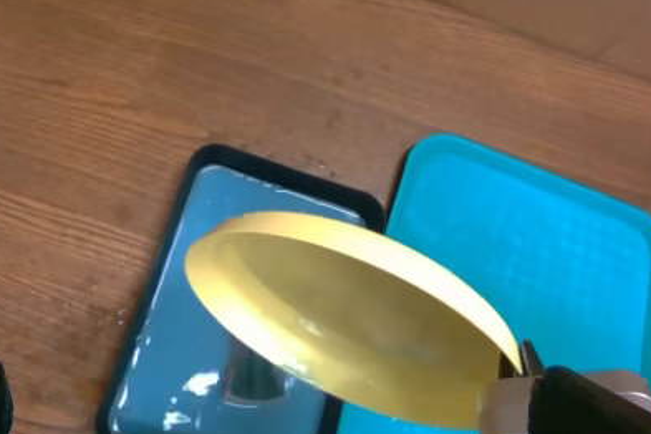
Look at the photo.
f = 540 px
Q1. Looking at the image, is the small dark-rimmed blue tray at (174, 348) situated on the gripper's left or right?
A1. left

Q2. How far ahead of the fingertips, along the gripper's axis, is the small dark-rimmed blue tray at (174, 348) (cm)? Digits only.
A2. 29.0

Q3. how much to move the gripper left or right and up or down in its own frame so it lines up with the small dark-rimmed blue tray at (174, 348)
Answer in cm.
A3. 8.4 left and 24.8 down

